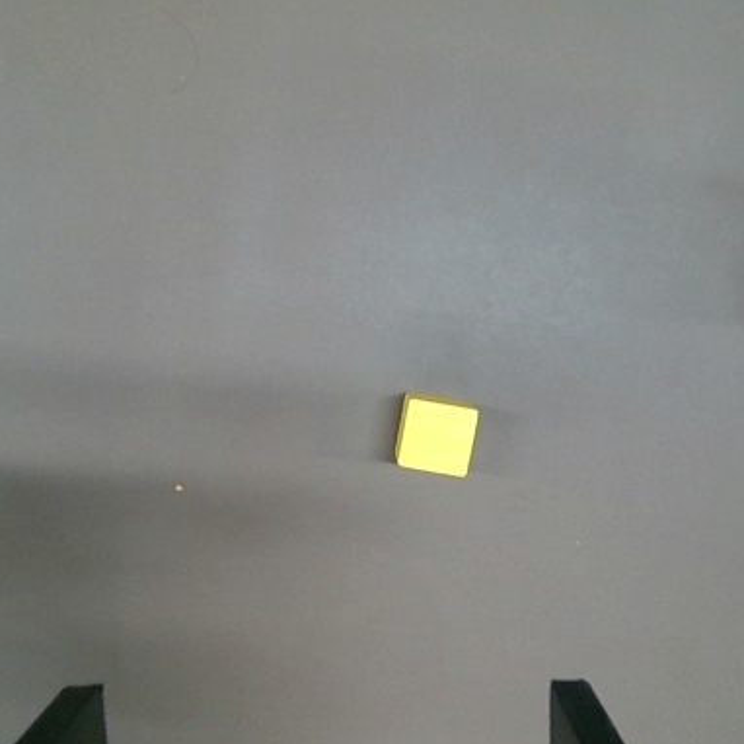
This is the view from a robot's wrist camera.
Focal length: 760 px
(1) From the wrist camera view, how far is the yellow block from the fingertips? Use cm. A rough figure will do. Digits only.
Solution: 37
